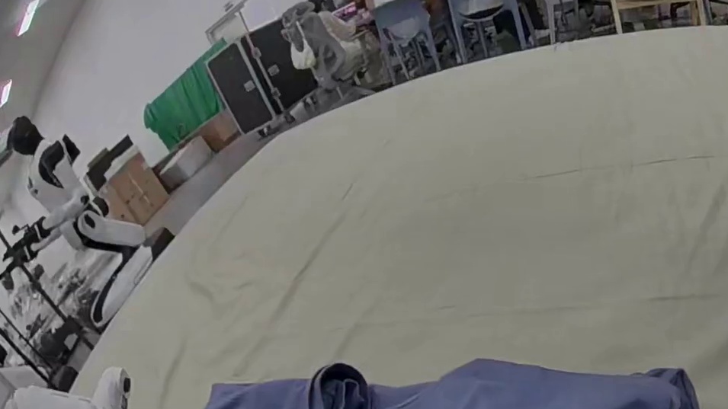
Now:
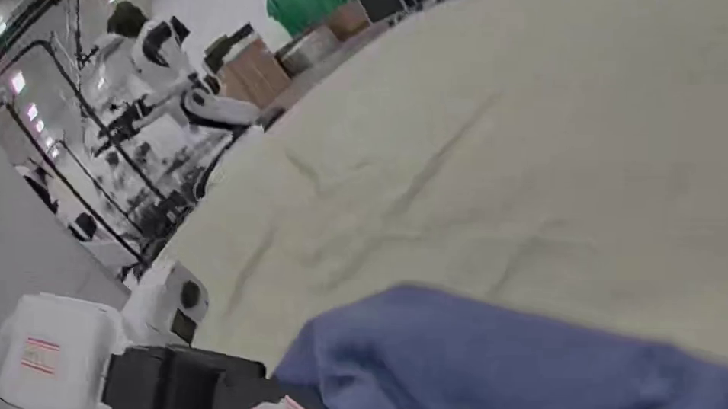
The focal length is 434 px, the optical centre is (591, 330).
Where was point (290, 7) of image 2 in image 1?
[167, 118]
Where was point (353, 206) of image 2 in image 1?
[244, 318]
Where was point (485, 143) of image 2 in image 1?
[330, 262]
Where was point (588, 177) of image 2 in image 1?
[389, 279]
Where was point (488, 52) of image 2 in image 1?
[334, 182]
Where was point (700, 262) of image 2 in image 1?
[445, 320]
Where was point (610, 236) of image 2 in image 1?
[399, 315]
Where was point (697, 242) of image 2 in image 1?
[445, 309]
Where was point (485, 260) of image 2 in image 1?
[330, 342]
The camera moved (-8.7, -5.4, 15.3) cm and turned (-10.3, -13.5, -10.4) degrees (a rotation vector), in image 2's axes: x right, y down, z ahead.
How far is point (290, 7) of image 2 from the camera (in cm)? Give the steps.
Same point in image 1: (167, 118)
Lens distortion: too large to triangulate
Depth ≈ 526.1 cm
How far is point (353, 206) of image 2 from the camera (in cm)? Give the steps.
Same point in image 1: (244, 318)
Lens distortion: too large to triangulate
Depth ≈ 38.1 cm
